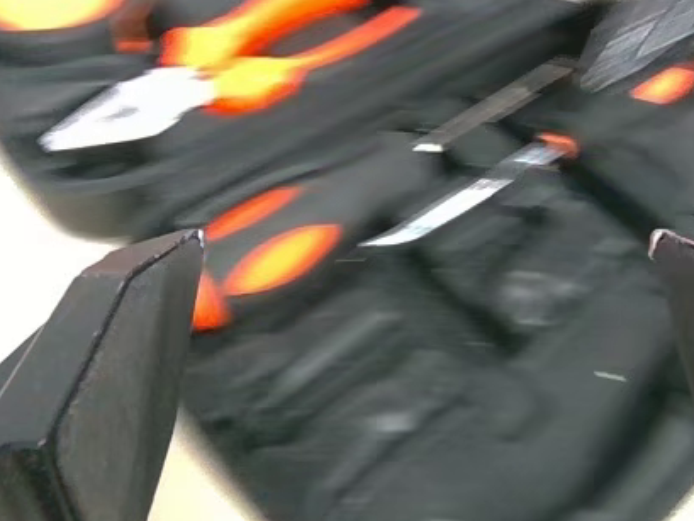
the point at (657, 12) distance from viewpoint	19.6 cm
distance camera to the point at (36, 348)	6.9 cm
camera range to the point at (160, 252)	8.9 cm
depth of the point at (404, 380)	17.1 cm
